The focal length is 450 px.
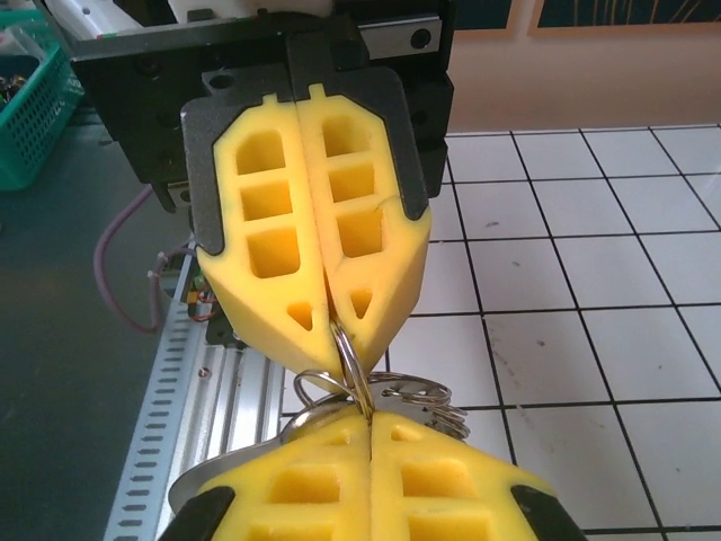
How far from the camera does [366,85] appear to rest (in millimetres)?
105

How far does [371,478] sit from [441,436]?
0.02 metres

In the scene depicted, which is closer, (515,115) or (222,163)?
(222,163)

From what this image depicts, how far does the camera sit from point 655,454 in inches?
14.47

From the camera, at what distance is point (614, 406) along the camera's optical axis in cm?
39.4

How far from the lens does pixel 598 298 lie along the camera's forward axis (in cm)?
46.4

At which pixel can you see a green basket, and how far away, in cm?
[24,102], 55.3 cm

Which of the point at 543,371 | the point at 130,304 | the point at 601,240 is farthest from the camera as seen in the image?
the point at 601,240

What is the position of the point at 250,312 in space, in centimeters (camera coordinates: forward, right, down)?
(9.2, -2.3, 0.8)

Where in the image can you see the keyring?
(349, 360)

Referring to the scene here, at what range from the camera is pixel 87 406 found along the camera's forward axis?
0.41 metres

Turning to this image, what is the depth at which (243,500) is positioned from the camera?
2.40 inches

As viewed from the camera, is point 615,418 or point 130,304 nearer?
point 615,418

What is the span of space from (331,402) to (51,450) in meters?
0.41

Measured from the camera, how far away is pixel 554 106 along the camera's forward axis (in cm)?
68.6

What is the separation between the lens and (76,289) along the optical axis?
490 millimetres

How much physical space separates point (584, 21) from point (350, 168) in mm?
666

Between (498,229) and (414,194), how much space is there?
0.46m

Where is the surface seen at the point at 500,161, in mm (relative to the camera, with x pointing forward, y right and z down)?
(603, 191, -154)
